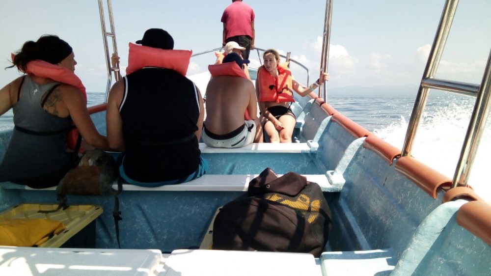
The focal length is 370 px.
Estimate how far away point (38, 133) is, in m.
2.02
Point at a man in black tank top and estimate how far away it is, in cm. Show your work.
Pixel: (157, 122)
Edge pixels: (150, 29), (161, 183)
Span in pixels = √((161 − 150)² + (183 − 29)²) = 154 px
Physical span ≈ 85.0 cm
Depth = focal length × physical span / span in pixels = 370 × 85.0 / 154 = 204.2 cm
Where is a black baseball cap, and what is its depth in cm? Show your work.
Pixel: (157, 39)
Edge pixels: (137, 40), (173, 41)
Span in pixels = √((173 − 137)² + (41 − 40)²) = 36 px
Physical span ≈ 20.7 cm
Depth = focal length × physical span / span in pixels = 370 × 20.7 / 36 = 212.8 cm
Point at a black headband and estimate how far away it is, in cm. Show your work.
Pixel: (55, 51)
Edge pixels: (39, 55), (70, 46)
Span in pixels = √((70 − 39)² + (55 − 46)²) = 32 px
Physical span ≈ 19.1 cm
Depth = focal length × physical span / span in pixels = 370 × 19.1 / 32 = 220.8 cm
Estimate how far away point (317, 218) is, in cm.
165.3
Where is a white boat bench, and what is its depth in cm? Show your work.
Pixel: (221, 184)
Edge pixels: (50, 188), (327, 178)
Span in pixels = √((327 − 50)² + (188 − 178)²) = 277 px
Physical span ≈ 152.7 cm
Depth = focal length × physical span / span in pixels = 370 × 152.7 / 277 = 204.0 cm
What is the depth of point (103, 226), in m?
2.13
